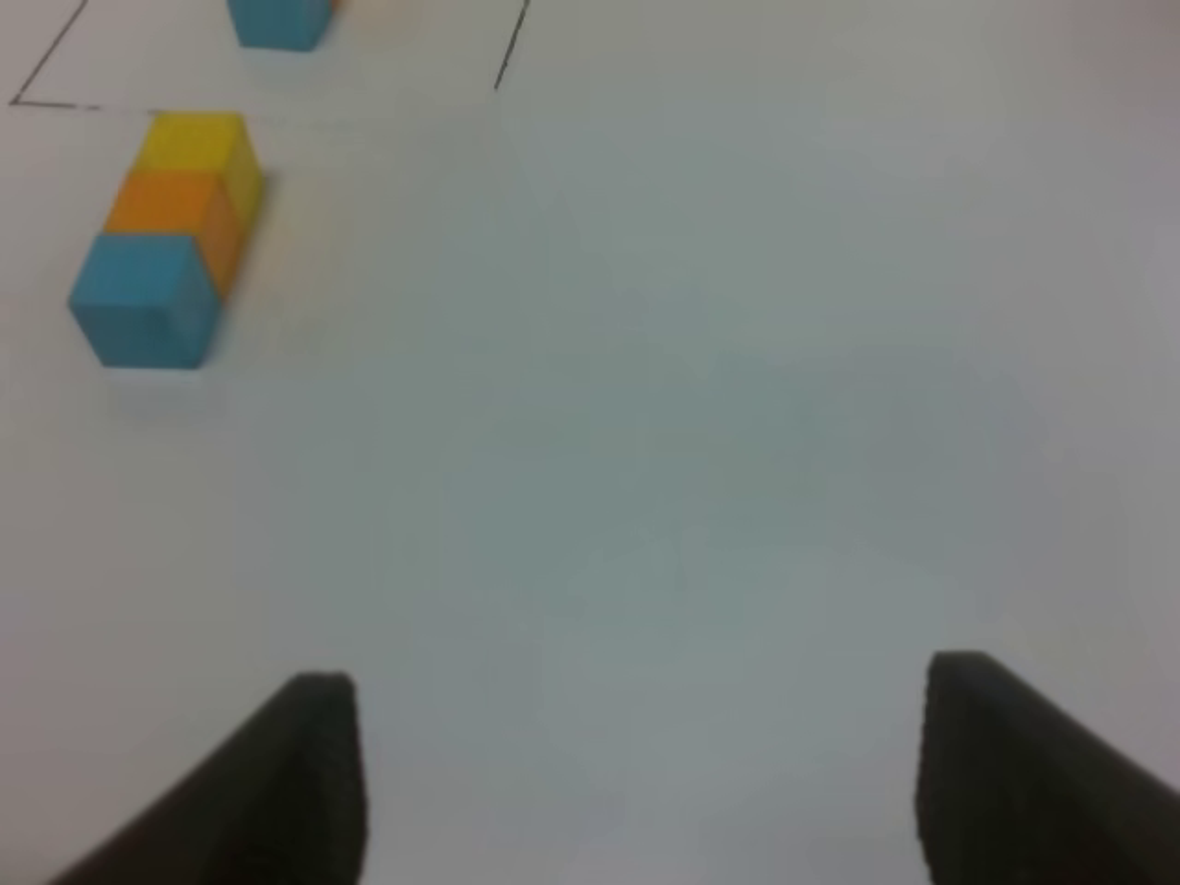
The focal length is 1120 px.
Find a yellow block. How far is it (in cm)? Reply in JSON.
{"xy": [187, 142], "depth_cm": 50.1}
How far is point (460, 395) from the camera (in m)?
0.457
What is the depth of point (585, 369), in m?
0.465
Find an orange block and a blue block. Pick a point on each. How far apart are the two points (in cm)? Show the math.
Orange block: pixel (190, 203), depth ≈ 47.8 cm
Blue block: pixel (144, 305), depth ≈ 44.0 cm
Difference in the image plane ≈ 4.8 cm
Depth difference = 47.8 - 44.0 = 3.8 cm
Straight-line distance = √(difference in the image plane² + depth difference²) = √(4.8² + 3.8²) = 6.1 cm
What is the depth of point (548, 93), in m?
0.585
